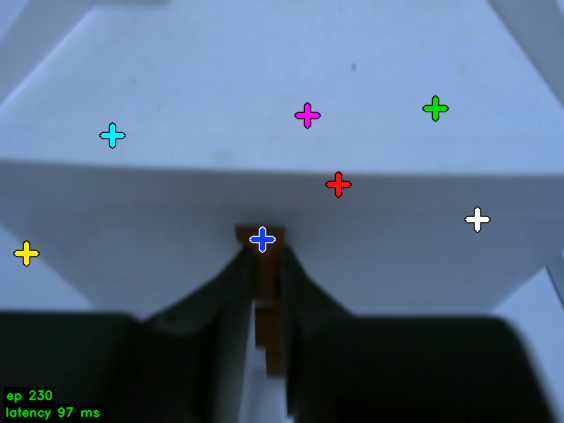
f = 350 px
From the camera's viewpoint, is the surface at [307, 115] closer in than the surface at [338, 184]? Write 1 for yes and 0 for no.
0
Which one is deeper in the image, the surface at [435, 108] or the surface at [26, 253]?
the surface at [26, 253]
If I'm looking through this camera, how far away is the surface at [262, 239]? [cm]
~13.6 centimetres
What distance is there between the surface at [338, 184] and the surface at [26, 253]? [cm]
~41.9 centimetres
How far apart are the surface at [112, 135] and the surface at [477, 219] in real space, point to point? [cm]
~13.8 centimetres
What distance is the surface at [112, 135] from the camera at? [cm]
~12.6 centimetres
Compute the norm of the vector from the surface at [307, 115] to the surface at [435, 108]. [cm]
~5.1 centimetres
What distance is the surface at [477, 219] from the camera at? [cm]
~12.7 centimetres
